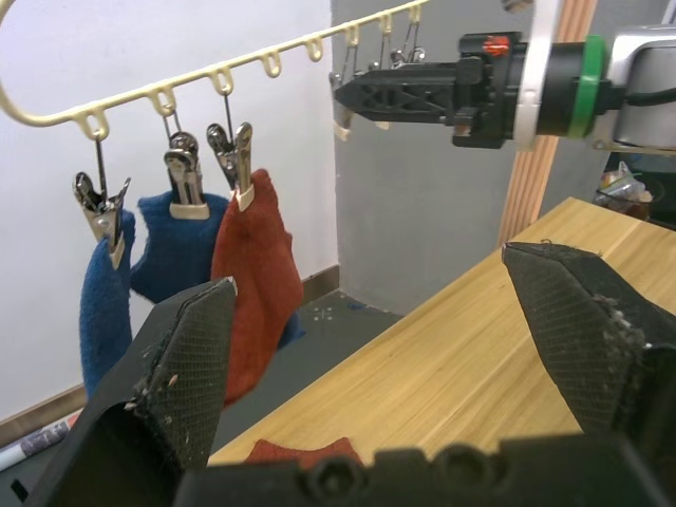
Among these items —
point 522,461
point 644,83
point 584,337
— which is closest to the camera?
point 522,461

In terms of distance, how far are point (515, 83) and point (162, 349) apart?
222 mm

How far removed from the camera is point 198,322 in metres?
0.080

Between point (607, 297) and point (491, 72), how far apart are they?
186mm

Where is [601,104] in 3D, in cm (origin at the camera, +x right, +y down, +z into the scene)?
(13.6, -7.5, 21.3)

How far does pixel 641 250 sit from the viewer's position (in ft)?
1.622

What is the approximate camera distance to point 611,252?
0.491m

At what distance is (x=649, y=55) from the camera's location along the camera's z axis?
199 millimetres

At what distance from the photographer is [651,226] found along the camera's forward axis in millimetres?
536

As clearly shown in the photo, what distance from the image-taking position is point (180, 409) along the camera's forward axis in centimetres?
7.0

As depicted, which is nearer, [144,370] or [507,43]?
[144,370]

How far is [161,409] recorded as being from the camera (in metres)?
0.064

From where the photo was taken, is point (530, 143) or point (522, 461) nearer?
point (522, 461)

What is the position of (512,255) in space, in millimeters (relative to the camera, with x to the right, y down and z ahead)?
(44, 1, 104)

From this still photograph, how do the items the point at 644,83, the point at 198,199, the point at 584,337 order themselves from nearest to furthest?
the point at 584,337 < the point at 644,83 < the point at 198,199

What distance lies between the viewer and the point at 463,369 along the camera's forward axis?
35.5cm

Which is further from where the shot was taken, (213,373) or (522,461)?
(213,373)

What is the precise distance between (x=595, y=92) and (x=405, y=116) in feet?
0.322

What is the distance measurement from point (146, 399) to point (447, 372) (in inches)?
12.84

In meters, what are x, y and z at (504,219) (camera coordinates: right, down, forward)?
(0.232, -0.043, 0.579)

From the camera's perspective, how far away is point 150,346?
6.9cm

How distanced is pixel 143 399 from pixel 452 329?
36.4cm
